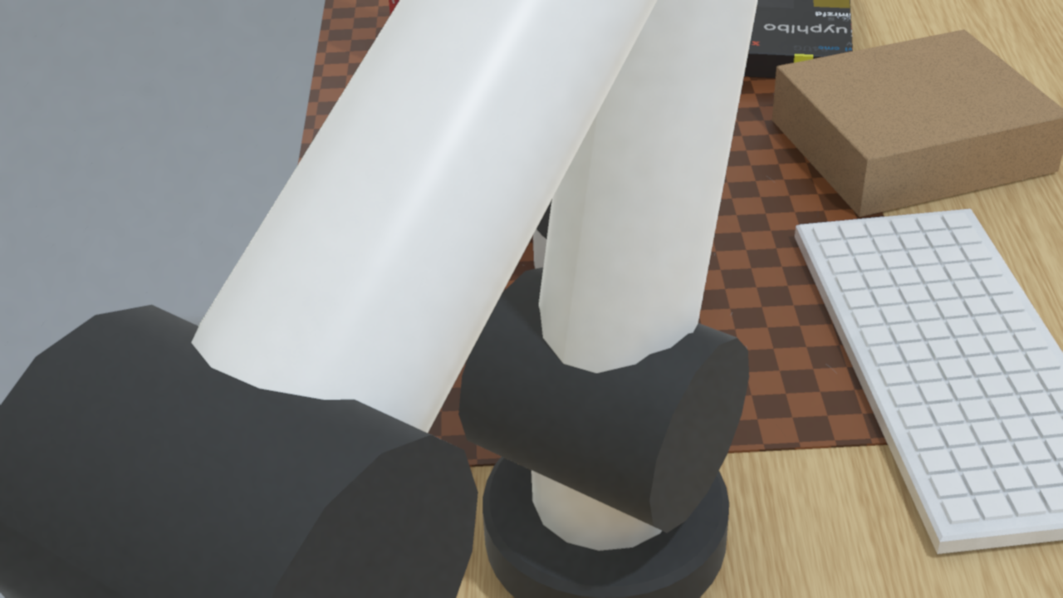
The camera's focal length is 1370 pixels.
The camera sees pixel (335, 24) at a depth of 1278mm.
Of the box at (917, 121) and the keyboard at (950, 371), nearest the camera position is the keyboard.
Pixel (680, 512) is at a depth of 695mm.
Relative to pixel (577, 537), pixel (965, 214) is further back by 257mm.
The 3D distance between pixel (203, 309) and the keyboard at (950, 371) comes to 1464mm.
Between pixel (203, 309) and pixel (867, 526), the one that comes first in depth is pixel (867, 526).
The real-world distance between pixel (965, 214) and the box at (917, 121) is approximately 84mm.
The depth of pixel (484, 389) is 685mm.
